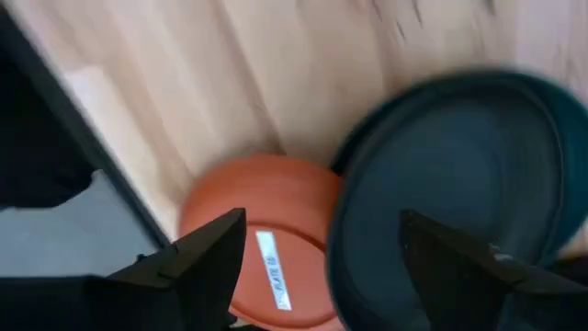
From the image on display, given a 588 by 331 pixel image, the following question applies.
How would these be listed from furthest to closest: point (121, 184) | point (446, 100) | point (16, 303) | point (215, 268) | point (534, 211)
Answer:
point (121, 184) → point (534, 211) → point (446, 100) → point (215, 268) → point (16, 303)

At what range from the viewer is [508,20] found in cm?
19.2

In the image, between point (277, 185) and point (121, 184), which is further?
point (121, 184)

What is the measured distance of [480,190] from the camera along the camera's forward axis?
223mm

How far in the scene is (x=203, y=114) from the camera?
0.757ft

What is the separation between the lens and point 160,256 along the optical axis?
0.067 m

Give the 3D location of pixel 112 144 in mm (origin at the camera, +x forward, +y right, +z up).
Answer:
(246, -152, 18)

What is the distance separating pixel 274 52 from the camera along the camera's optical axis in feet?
0.686

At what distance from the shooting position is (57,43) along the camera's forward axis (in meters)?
0.213

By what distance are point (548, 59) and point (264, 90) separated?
197 mm

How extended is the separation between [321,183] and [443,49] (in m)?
0.124

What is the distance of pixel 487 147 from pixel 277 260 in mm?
170

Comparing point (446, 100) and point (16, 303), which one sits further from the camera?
point (446, 100)

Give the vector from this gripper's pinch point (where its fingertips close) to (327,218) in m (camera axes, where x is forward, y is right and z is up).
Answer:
(0.096, 0.011, -0.017)

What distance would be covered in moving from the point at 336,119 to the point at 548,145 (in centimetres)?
14.8

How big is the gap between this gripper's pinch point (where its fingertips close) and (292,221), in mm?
98

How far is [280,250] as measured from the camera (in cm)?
21.3

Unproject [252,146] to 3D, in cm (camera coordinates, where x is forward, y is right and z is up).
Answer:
(24.0, -3.5, 1.6)

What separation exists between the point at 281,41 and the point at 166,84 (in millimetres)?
92

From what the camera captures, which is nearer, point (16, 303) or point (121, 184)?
point (16, 303)

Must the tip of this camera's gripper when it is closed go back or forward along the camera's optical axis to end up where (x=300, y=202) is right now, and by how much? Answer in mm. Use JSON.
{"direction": "forward", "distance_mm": 95}

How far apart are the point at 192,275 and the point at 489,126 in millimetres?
216

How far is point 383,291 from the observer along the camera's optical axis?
0.213 metres

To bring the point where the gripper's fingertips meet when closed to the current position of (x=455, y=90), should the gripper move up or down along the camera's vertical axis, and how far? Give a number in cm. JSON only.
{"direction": "up", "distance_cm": 6.7}

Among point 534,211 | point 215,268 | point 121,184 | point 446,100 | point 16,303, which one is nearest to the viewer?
point 16,303

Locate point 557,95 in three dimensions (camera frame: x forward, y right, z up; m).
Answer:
(0.192, 0.170, 0.047)

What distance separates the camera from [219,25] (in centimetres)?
20.3
